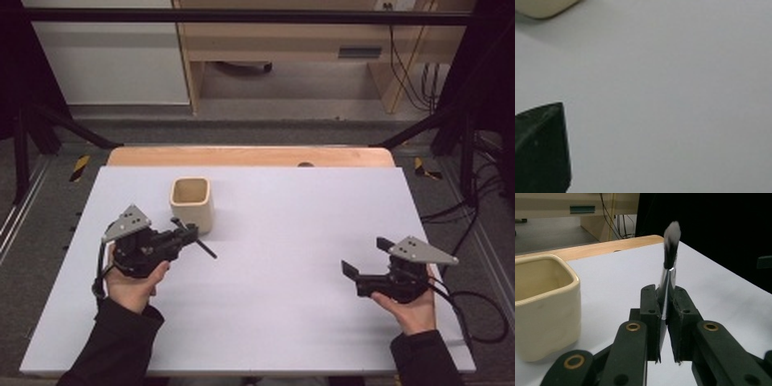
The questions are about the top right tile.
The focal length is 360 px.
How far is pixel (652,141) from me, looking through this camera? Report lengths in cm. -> 24.5 cm
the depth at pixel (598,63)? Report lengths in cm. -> 32.2 cm
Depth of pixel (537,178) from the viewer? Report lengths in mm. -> 78 mm
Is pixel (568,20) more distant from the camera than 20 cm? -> yes
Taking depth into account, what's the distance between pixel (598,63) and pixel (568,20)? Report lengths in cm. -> 9.2 cm
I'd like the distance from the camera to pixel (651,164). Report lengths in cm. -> 23.1 cm
